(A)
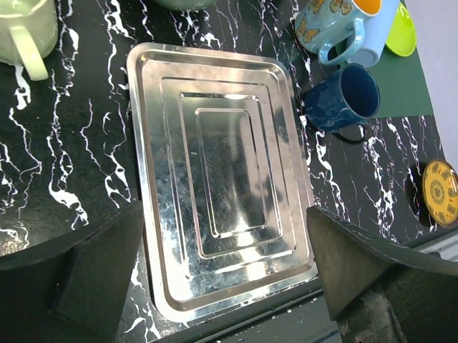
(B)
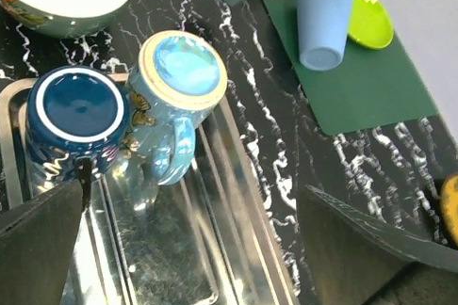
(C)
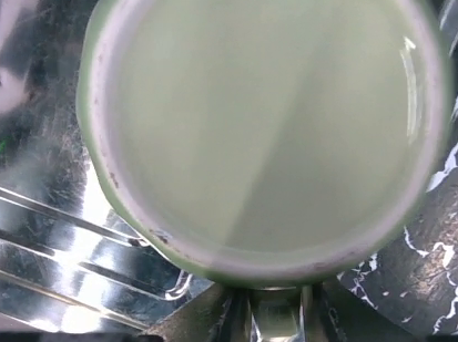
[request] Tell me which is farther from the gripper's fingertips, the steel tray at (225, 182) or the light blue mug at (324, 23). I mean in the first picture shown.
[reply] light blue mug
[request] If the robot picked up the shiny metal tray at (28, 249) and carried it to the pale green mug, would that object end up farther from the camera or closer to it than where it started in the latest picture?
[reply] closer
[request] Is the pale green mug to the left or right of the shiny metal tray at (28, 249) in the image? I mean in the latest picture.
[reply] right
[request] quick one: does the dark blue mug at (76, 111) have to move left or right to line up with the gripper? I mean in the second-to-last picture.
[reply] right
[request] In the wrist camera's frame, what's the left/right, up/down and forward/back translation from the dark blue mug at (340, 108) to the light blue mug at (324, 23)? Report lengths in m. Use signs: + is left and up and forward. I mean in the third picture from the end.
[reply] [0.012, 0.144, 0.030]
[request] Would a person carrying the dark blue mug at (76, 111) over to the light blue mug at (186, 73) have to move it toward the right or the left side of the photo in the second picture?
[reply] right
